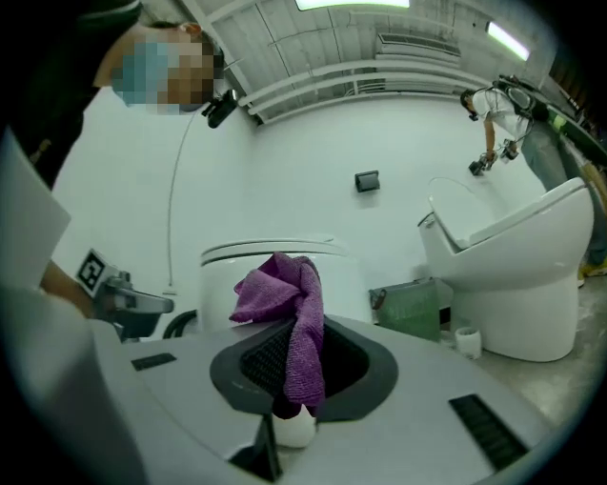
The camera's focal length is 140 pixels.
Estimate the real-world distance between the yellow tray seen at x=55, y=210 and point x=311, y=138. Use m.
This photo doesn't show any yellow tray.
What distance separates point x=229, y=206 from the camera in m?
1.14 m.
